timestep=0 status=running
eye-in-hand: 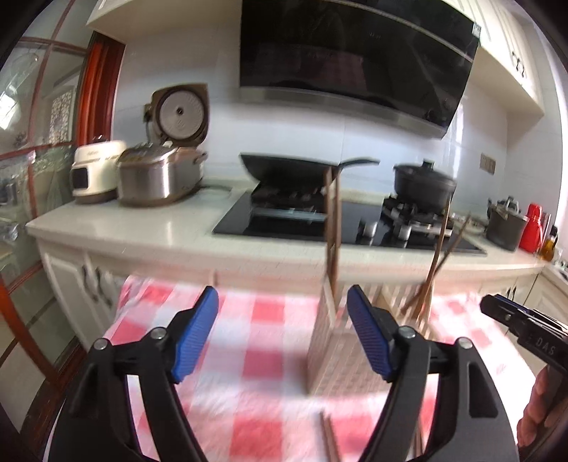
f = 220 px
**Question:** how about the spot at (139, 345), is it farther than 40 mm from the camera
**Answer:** yes

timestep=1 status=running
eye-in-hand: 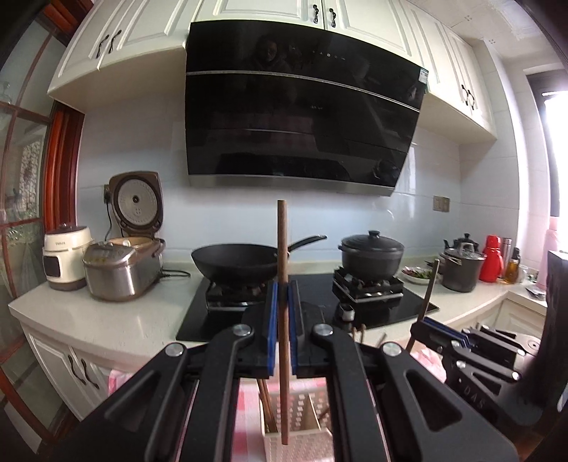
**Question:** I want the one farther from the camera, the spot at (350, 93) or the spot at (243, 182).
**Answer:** the spot at (243, 182)

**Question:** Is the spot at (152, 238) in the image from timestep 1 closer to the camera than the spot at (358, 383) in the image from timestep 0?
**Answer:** no

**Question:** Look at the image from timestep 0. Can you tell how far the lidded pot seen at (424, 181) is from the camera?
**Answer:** about 542 mm

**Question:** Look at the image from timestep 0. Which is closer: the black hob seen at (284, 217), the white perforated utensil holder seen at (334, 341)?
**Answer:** the white perforated utensil holder

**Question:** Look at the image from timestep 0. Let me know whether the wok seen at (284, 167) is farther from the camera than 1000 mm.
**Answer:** no

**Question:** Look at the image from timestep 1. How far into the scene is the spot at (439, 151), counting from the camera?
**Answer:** about 1064 mm

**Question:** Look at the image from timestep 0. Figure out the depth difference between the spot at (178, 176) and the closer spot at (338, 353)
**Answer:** about 430 mm

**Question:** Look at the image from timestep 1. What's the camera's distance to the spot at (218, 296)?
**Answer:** about 594 mm

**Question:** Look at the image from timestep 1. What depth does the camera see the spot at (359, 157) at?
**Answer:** about 805 mm

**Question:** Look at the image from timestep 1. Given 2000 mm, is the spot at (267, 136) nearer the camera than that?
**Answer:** yes

